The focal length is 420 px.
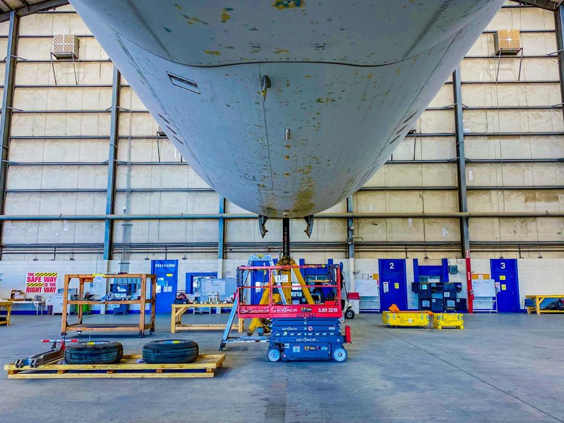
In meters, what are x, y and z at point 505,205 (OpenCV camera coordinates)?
(9.19, -0.27, 17.30)

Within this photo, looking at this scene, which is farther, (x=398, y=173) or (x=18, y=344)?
(x=398, y=173)

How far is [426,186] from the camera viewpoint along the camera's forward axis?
17.5 metres

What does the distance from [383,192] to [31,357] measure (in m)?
13.9

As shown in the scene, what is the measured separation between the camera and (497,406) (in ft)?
16.0

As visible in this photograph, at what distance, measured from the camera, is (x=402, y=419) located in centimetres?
442

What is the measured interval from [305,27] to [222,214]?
15610 mm

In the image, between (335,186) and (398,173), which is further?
(398,173)

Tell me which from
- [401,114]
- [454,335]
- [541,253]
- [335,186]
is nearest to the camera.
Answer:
[401,114]

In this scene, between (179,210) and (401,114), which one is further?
(179,210)

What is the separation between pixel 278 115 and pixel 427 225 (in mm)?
15882

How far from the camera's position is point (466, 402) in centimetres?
502

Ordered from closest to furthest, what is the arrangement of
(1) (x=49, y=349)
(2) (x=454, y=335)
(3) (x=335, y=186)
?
(3) (x=335, y=186) < (1) (x=49, y=349) < (2) (x=454, y=335)

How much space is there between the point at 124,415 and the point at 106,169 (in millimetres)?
14993

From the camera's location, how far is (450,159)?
1754cm

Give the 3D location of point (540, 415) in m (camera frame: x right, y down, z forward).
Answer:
(2.78, 2.18, 4.58)

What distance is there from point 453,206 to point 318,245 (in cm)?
585

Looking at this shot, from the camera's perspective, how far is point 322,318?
316 inches

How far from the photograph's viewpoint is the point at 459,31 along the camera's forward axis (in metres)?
2.40

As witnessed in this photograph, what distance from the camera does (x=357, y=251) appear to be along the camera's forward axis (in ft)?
56.9

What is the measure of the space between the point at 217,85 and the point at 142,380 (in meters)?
5.31

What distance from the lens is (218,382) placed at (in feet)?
19.8

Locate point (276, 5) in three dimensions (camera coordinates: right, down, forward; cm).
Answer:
(-2, -74, 149)
